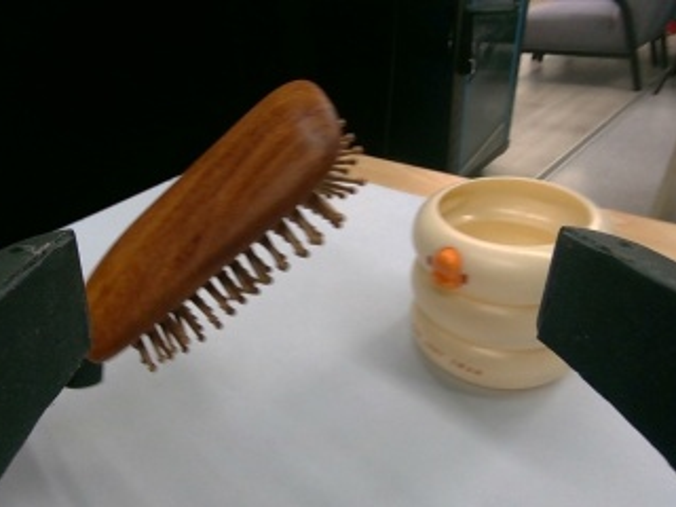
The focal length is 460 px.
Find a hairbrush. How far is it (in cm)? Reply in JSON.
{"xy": [224, 212], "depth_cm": 14.9}
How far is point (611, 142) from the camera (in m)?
2.164
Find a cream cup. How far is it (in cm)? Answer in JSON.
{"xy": [486, 279], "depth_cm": 22.8}
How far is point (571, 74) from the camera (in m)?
3.136
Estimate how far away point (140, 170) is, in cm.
128.9
